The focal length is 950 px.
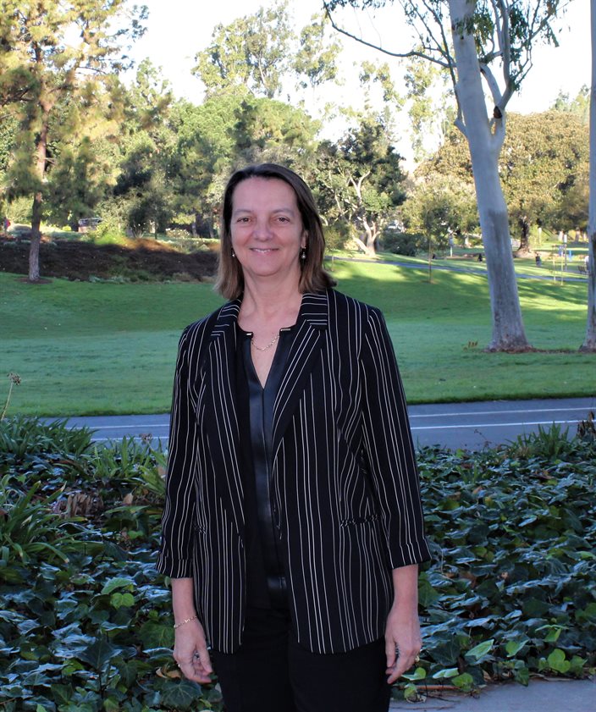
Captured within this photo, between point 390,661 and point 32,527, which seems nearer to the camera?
point 390,661

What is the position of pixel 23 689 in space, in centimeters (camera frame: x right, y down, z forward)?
(-102, 124, 355)

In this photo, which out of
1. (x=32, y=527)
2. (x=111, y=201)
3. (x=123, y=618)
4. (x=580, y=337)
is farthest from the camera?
(x=111, y=201)

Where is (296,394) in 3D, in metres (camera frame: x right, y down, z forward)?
(0.00, 0.09, 2.28)

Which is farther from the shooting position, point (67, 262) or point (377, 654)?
point (67, 262)

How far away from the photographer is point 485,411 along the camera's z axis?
13.4m

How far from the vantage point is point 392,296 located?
1813 inches

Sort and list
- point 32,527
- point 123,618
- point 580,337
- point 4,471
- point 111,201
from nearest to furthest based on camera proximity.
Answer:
point 123,618
point 32,527
point 4,471
point 580,337
point 111,201

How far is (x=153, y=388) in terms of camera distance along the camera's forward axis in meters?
17.0

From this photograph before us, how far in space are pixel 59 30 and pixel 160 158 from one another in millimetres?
17128

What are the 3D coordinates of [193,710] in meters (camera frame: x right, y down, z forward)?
(-0.39, 1.34, 3.59)

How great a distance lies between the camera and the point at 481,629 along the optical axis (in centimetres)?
425

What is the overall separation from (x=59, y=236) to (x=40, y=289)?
50.5ft

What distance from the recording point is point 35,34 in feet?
127

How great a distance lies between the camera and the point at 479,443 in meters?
10.2

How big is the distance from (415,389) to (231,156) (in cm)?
4672

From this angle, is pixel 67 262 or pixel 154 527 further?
pixel 67 262

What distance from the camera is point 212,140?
214 feet

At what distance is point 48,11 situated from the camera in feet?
128

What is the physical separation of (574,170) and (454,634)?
2601 inches

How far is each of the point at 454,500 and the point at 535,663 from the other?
2.19 meters

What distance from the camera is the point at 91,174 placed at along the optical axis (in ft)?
132

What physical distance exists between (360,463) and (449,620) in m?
2.11
